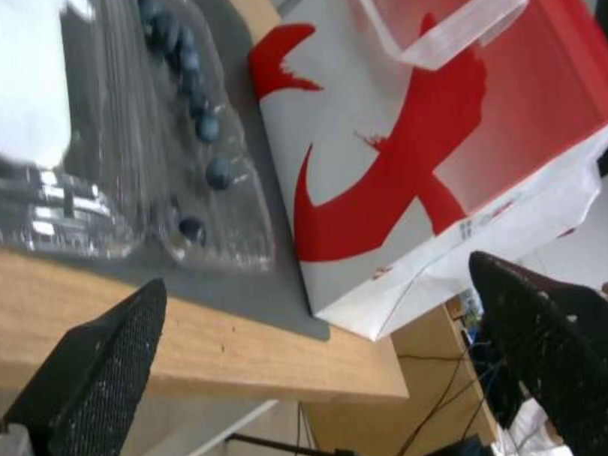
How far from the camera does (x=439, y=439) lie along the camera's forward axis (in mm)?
1557

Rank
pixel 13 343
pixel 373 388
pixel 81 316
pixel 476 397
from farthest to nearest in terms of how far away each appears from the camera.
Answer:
pixel 476 397, pixel 373 388, pixel 81 316, pixel 13 343

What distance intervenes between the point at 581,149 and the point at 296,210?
24.7cm

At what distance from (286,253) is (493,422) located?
1.575 m

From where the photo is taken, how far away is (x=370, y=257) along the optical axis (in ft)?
1.126

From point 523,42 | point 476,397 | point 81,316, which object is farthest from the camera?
point 476,397

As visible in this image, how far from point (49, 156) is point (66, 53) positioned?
46 millimetres

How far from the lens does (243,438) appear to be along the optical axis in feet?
4.655

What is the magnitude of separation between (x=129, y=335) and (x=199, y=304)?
0.423ft

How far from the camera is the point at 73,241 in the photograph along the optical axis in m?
0.153

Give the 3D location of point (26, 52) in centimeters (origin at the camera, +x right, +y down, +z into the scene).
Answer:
(-11.4, -5.4, 14.3)

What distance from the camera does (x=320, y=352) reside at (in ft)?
1.127

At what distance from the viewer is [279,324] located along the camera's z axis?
288mm

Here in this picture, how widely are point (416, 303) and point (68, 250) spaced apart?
0.382m

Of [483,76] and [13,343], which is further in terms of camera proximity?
[483,76]

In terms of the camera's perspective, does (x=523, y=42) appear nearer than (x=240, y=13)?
Yes

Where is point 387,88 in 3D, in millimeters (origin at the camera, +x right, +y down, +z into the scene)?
(79, -101, 361)

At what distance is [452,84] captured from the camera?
1.072ft

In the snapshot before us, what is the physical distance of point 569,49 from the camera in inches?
11.48

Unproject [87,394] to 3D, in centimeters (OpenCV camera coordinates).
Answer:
(-4.2, 2.4, 6.7)

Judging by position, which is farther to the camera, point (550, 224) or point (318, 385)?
point (550, 224)

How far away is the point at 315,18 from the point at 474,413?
1.484m

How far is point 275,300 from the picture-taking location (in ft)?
0.976
